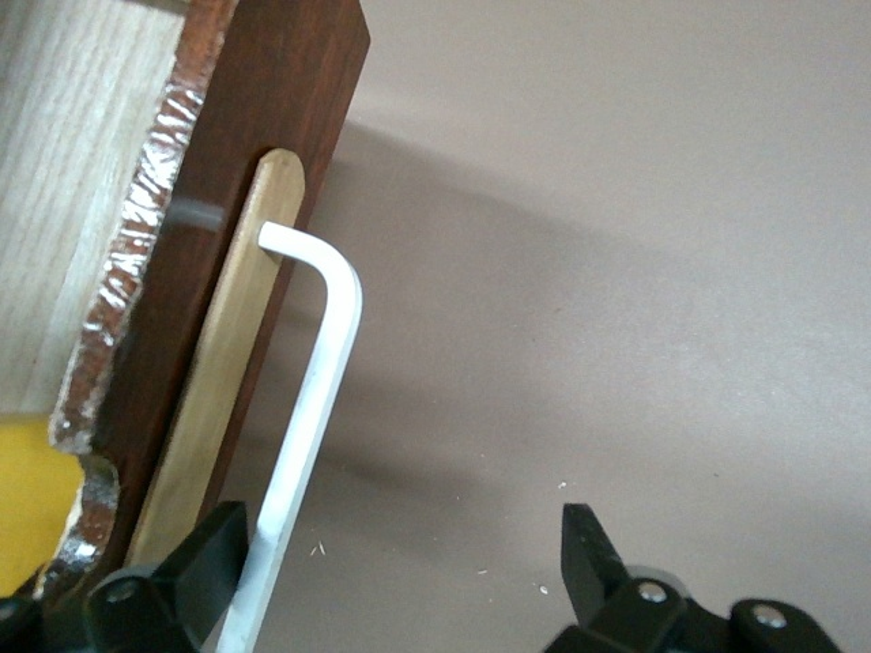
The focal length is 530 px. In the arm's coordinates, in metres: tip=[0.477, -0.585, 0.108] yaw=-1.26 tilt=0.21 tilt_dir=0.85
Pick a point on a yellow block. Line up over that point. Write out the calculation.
Yellow block: at (41, 479)
Spot straight below the gripper: (444, 469)
Gap right in the image ≈ -0.112 m
Gap up in the image ≈ 0.019 m
Image right, in the arm's axes = (cos(yaw), sin(yaw)) = (cos(-1.26), sin(-1.26)) = (0.306, -0.952)
Image up, in the arm's axes = (-sin(yaw), cos(yaw)) = (0.952, 0.306)
Move = gap right · image right + gap up · image up = -0.112 · (0.306, -0.952) + 0.019 · (0.952, 0.306) = (-0.016, 0.112) m
Goal = tip + move = (0.477, -0.585) + (-0.016, 0.112) = (0.461, -0.473) m
Distance to move = √((-0.016)² + 0.112²) = 0.113 m
Lined up to begin with (within 0.02 m)? 0.113 ≥ 0.02, so no
